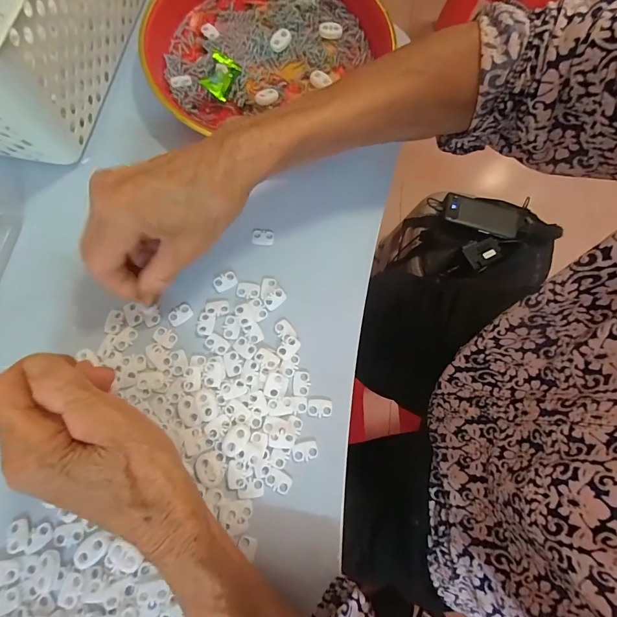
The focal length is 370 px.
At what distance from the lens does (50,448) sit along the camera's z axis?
0.566 ft

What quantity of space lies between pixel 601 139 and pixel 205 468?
0.34m

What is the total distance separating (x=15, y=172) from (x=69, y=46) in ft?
0.35

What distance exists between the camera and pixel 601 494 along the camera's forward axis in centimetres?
20.3

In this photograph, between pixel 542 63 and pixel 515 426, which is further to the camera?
pixel 515 426

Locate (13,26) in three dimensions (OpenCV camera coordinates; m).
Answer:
(-0.175, -0.168, 0.219)

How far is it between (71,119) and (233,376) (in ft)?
0.78

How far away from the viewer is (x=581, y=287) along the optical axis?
24.6 cm

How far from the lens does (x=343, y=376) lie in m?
0.28

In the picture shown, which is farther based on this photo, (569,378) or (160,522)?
(569,378)

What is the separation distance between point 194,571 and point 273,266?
0.20 m

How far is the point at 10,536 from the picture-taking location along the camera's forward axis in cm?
23.4

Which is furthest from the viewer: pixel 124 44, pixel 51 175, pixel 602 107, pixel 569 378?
pixel 124 44

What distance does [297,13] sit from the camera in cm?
35.9

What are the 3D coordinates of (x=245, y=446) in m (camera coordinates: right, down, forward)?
(-0.043, 0.095, 0.252)

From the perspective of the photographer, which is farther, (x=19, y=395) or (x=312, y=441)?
(x=312, y=441)

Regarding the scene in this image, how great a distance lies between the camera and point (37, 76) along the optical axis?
0.794 feet

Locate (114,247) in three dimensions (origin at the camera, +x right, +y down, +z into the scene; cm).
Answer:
(-11.5, -3.6, 21.8)

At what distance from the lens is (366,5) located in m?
0.35

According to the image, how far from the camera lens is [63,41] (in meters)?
0.26

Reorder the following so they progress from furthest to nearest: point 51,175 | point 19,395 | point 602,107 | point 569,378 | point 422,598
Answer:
point 422,598 > point 51,175 > point 569,378 > point 602,107 > point 19,395

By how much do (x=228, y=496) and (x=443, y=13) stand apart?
162.2 centimetres

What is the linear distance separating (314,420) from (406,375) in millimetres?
278
